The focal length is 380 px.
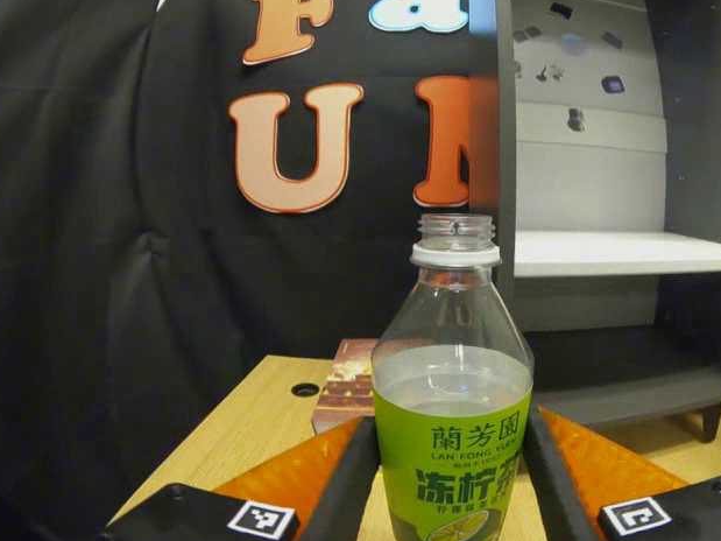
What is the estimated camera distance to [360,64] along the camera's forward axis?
27.32 inches

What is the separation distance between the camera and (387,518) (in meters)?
0.36

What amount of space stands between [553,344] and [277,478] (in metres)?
0.51

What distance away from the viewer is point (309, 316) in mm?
851

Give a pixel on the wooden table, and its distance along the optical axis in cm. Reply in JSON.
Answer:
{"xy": [251, 421], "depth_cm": 58.0}

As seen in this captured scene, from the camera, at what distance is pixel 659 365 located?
378mm

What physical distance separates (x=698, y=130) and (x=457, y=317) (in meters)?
0.60

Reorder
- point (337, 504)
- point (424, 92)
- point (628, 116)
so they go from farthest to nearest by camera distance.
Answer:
point (424, 92) > point (628, 116) > point (337, 504)

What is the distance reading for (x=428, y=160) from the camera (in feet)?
2.32

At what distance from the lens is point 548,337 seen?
0.53 m

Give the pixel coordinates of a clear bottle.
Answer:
[451, 409]

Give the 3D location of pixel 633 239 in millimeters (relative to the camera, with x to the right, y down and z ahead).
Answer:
(376, -45, 417)

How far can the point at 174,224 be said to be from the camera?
843mm

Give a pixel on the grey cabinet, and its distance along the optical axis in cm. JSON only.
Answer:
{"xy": [623, 174], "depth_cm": 50.3}

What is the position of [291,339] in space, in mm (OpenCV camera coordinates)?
(-170, 188, 879)

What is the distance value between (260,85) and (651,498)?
94.1 centimetres

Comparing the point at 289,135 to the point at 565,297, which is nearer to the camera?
the point at 565,297

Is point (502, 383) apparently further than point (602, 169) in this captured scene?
No

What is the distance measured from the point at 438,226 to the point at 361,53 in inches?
30.31

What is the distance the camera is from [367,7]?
65.9 cm
